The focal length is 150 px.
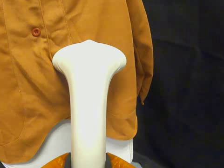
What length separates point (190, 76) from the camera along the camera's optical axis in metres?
0.611

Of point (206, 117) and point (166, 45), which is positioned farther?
point (166, 45)

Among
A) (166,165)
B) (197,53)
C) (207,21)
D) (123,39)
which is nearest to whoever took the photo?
(123,39)

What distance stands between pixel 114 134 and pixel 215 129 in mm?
495

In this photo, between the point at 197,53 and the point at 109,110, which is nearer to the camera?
the point at 109,110

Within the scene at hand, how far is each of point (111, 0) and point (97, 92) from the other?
0.236 meters

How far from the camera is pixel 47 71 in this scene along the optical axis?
0.806 feet

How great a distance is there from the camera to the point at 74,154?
11.3 cm

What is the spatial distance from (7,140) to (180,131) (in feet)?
2.498

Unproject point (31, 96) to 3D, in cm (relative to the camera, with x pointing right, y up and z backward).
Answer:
(-14.4, -2.4, -24.6)

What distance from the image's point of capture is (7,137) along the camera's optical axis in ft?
0.744

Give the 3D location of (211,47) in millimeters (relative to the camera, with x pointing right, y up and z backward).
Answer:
(395, 166, -490)

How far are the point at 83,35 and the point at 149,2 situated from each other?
0.605 meters

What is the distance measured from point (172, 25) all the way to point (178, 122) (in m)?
0.541

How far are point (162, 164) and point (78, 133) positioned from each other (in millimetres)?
980

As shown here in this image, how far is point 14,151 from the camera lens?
23.1 centimetres

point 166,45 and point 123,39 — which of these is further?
point 166,45

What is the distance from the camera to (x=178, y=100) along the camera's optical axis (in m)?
0.698

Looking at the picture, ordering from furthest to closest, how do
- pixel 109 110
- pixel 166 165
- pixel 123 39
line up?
pixel 166 165 → pixel 109 110 → pixel 123 39

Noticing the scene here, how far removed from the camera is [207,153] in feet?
1.871

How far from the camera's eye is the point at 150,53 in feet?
1.239

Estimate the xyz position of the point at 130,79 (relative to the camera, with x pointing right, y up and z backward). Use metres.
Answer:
(0.042, 0.013, -0.342)

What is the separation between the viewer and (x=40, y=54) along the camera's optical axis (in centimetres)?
23.8
